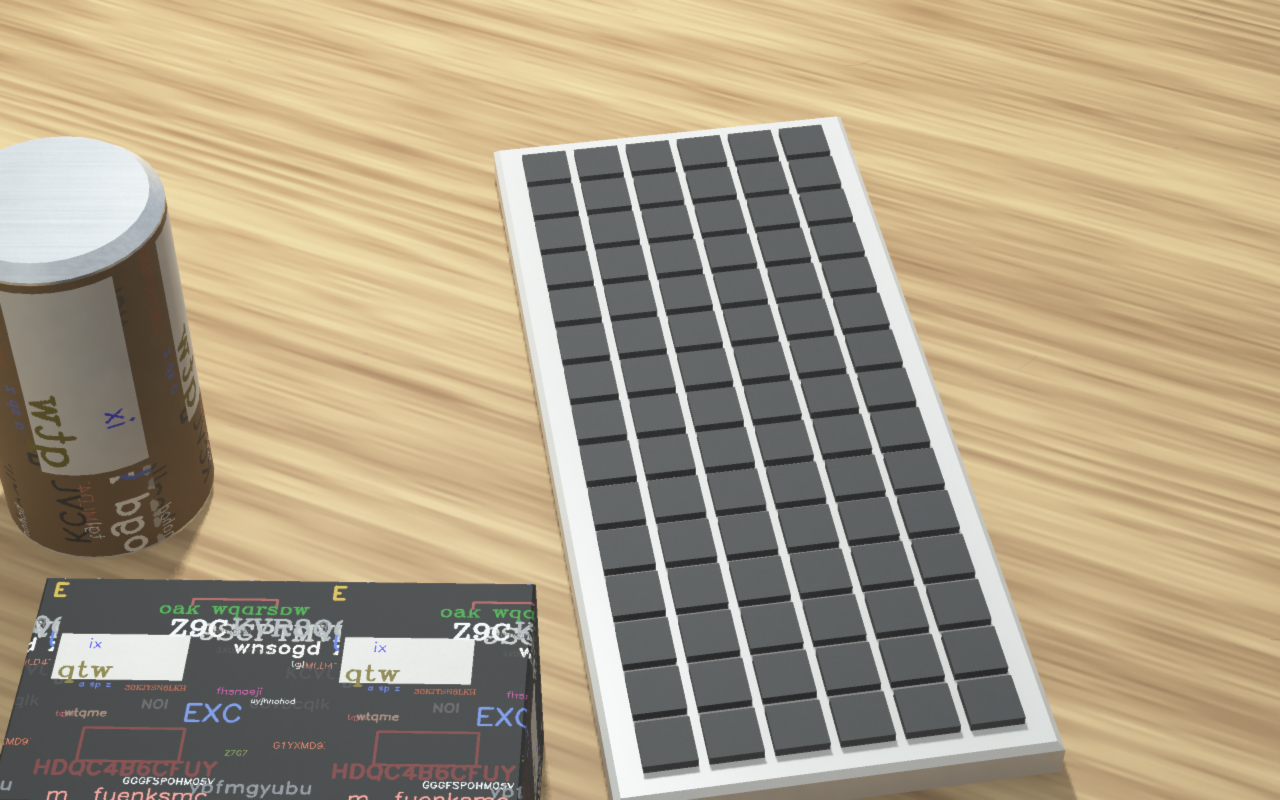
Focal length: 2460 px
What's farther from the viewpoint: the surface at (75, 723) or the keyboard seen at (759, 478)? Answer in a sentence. Of the surface at (75, 723) and the keyboard seen at (759, 478), the one with the larger depth is the keyboard seen at (759, 478).
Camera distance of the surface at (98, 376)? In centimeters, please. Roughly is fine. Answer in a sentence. The camera is separated from the surface at (98, 376) by 72 cm.
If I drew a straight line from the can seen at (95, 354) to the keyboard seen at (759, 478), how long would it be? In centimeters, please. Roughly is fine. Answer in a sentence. The distance separating the can seen at (95, 354) and the keyboard seen at (759, 478) is roughly 21 cm.
